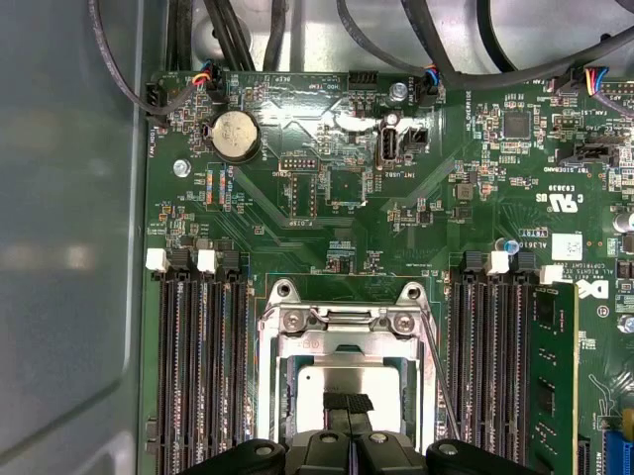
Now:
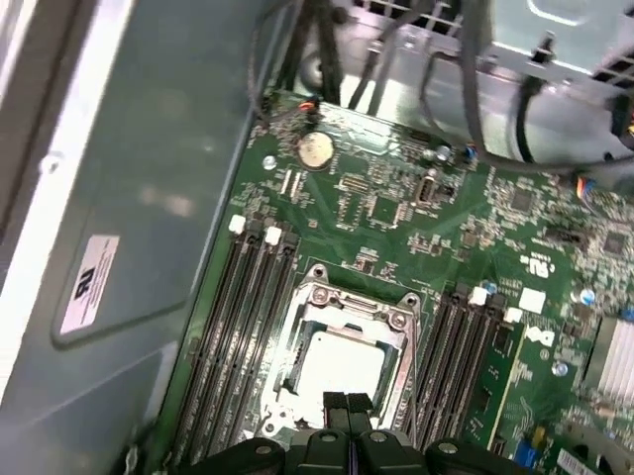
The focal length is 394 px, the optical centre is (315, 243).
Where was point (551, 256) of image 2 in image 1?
[574, 184]
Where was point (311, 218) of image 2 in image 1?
[255, 223]
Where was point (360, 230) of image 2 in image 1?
[321, 220]
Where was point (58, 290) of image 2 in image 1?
out of view
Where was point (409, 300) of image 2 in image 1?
[410, 292]
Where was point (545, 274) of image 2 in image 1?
[573, 208]
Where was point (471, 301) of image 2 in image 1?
[490, 271]
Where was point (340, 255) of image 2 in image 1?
[305, 261]
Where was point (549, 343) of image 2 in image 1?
[604, 295]
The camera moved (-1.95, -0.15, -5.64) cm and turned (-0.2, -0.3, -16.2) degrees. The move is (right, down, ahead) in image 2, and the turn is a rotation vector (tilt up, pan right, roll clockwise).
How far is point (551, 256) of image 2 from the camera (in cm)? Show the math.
Match in image 1: (574, 184)
Lens distortion: small
Corrected for the turn = (574, 184) rotated by (0.2, 0.3, 16.2) degrees = (583, 258)
Parallax in x = 583 - 551 = 32 px
Pixels from centre = 583 - 315 = 268 px
Depth = (focal length * move right - pixels from centre * move ahead) / parallax = (394 * (-1.95) - 268 * (-5.64)) / 32 = (-768.3 - (-1511.52)) / 32 = 743.22 / 32 = 23.2 cm
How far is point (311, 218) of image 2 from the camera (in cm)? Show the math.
Match in image 1: (255, 223)
Lens distortion: small
Corrected for the turn = (255, 223) rotated by (0.2, 0.3, 16.2) degrees = (265, 206)
Parallax in x = 265 - 311 = -46 px
Pixels from centre = 265 - 315 = -50 px
Depth = (focal length * move right - pixels from centre * move ahead) / parallax = (394 * (-1.95) - (-50) * (-5.64)) / (-46) = (-768.3 - 282) / (-46) = -1050.3 / (-46) = 22.8 cm
